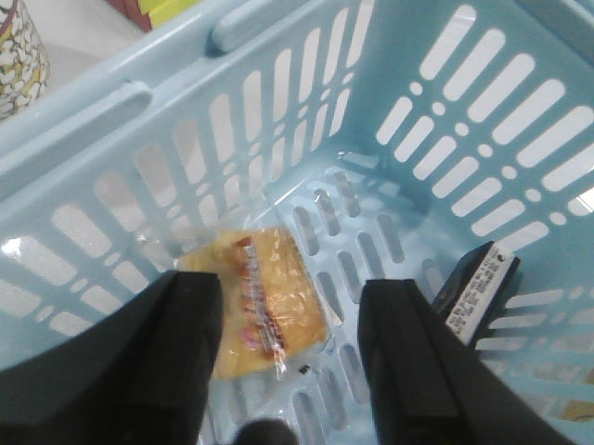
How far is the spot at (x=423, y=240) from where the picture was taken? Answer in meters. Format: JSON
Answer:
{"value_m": 0.343}
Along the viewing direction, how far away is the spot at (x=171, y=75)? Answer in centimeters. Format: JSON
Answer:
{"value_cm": 17.3}
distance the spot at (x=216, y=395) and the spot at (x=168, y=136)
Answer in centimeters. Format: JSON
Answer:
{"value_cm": 18.2}
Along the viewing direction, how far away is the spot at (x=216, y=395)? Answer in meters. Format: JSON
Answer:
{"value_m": 0.292}
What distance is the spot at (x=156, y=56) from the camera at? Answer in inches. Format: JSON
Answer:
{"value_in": 6.5}
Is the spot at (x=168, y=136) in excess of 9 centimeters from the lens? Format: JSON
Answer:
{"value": true}
